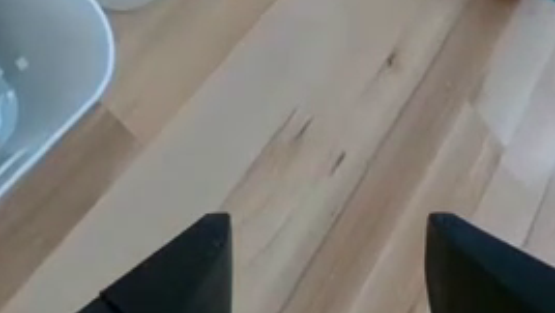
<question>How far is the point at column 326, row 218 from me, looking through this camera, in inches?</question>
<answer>Roughly 13.6 inches.</answer>
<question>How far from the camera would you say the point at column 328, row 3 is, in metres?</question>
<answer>The camera is 0.375 metres from the point at column 328, row 3.</answer>
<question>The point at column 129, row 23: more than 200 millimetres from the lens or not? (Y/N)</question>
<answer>Y.</answer>
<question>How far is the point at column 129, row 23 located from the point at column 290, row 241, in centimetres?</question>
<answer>12.9 centimetres or so.</answer>
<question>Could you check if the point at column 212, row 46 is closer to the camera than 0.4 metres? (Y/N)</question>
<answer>Y.</answer>
